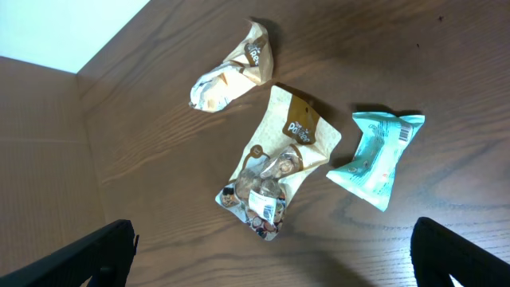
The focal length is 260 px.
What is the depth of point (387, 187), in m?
0.33
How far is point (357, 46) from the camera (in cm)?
37.1
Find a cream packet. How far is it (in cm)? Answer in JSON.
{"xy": [278, 167], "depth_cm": 39.2}
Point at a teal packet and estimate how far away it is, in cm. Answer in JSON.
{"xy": [374, 155], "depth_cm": 31.7}
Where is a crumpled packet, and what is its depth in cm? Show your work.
Location: (231, 72)
Opposite edges: (205, 111), (268, 40)
Apparent size = √((268 − 205)² + (111 − 40)²) = 95 px
True size ≈ 16.2 cm
Distance from the camera = focal length × true size / apparent size = 260 × 16.2 / 95 = 44.3 cm
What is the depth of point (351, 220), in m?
0.37
